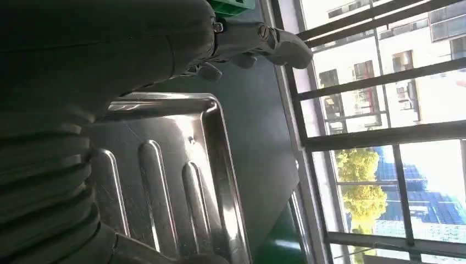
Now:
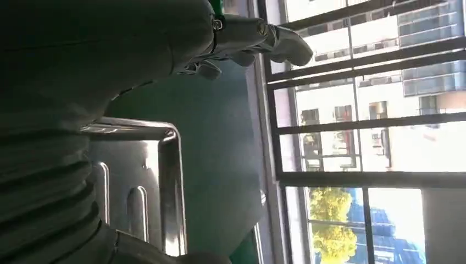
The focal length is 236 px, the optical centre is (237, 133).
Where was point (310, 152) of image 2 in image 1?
[332, 115]
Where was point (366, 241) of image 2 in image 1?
[400, 197]
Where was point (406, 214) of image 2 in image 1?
[440, 166]
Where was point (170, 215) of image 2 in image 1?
[223, 188]
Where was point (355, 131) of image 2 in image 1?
[379, 87]
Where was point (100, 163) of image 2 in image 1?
[149, 141]
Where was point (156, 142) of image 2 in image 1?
[200, 115]
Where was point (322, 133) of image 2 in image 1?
[342, 94]
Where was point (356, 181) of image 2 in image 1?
[384, 139]
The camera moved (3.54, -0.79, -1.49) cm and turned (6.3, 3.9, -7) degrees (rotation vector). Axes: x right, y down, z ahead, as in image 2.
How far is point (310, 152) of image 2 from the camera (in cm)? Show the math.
In image 1: (332, 115)
Lens distortion: small
Without the rotation = (332, 115) rotated by (-6.3, -3.9, 7) degrees = (314, 152)
Disparity in x = 314 - 310 = 4 px, too small to triangulate
Depth: about 258.9 cm
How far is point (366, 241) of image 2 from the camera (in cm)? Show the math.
In image 1: (400, 197)
Lens distortion: small
Without the rotation = (400, 197) rotated by (-6.3, -3.9, 7) degrees = (373, 241)
Disparity in x = 373 - 366 = 7 px, too small to triangulate
Depth: about 216.9 cm
